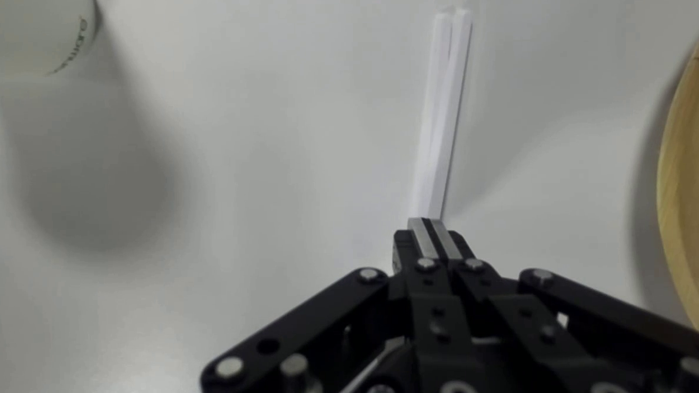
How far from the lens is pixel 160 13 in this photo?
0.16m

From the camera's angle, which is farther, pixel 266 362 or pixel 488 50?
pixel 488 50

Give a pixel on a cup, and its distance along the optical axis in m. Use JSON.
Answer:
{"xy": [29, 32], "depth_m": 0.127}

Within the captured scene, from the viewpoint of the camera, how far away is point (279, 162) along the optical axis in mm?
174

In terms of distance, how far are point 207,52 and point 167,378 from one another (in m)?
0.16

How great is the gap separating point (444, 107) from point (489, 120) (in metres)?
0.02

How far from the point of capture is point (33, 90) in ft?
0.55

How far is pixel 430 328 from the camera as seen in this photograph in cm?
8.9

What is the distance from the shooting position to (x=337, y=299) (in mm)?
108

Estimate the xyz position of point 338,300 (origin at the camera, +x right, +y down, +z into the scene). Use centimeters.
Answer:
(-0.3, 2.8, 10.7)

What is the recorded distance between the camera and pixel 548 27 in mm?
157

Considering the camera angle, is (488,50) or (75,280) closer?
(488,50)

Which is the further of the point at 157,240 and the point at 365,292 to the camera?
the point at 157,240

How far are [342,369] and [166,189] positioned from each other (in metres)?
0.12

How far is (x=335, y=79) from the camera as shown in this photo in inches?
6.45

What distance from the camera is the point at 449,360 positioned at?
0.08 m

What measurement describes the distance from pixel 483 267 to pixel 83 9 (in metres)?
0.17

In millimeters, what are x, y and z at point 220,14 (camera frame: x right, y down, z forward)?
(-51, -72, 158)
